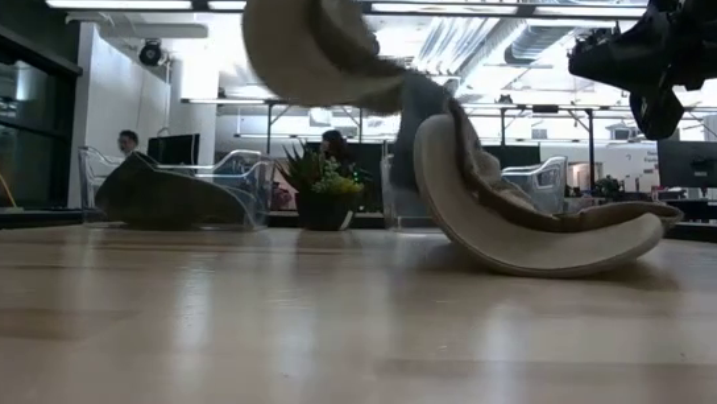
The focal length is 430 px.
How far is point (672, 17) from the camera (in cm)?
36.8
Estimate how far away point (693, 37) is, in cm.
35.5
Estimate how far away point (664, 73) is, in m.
0.401
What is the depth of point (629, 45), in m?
0.394
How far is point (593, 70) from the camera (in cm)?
40.5
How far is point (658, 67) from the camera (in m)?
0.375
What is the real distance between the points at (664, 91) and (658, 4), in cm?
8.7
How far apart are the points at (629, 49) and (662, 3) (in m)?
0.079
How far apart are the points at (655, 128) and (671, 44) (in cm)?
10.7
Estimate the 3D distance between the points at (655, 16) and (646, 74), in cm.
5.2
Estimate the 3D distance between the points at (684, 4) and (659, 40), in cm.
3.1
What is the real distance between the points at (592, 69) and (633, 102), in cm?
11.3
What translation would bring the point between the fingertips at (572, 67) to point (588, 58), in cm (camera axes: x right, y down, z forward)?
0.9, -0.6, -1.2
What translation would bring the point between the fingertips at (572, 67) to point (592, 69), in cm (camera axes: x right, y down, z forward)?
1.1, 0.4, -1.4
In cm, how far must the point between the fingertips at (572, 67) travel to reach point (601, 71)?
2.5
